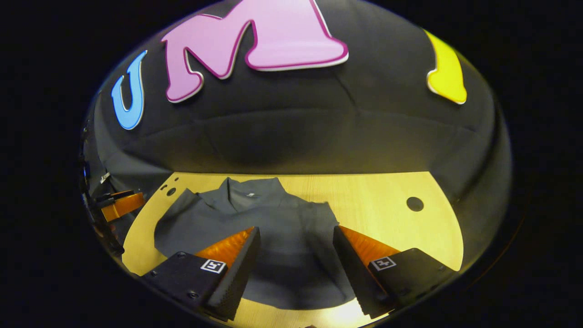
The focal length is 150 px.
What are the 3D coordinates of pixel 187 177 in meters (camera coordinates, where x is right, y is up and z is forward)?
(-0.475, -0.051, 0.541)

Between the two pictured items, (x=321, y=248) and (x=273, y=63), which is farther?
(x=321, y=248)

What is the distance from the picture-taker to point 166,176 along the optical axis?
57.5 centimetres

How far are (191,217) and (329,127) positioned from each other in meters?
0.453

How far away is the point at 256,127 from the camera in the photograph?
29.8cm

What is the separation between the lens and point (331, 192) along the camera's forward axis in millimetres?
375

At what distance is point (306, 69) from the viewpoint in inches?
7.35

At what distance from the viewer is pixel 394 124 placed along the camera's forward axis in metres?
0.251

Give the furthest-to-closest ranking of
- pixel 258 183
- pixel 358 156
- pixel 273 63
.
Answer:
pixel 258 183 > pixel 358 156 > pixel 273 63

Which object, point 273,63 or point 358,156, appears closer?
point 273,63

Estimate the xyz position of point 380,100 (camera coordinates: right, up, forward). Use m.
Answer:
(0.168, 0.146, 0.215)

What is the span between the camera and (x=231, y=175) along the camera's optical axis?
503mm

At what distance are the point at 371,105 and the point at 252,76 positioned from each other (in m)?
0.226

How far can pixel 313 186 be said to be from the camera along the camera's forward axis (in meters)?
0.404

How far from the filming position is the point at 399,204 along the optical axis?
0.962 feet

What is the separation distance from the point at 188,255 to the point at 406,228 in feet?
1.262

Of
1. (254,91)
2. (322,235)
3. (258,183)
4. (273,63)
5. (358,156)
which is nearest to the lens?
(273,63)

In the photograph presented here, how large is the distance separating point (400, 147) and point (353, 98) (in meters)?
0.203

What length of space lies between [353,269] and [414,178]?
1.457 ft

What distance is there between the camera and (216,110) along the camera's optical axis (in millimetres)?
261

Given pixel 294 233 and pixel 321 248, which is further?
pixel 294 233

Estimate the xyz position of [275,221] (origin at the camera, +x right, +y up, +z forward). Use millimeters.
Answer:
(-39, -141, 319)

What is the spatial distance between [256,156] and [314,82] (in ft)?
0.854
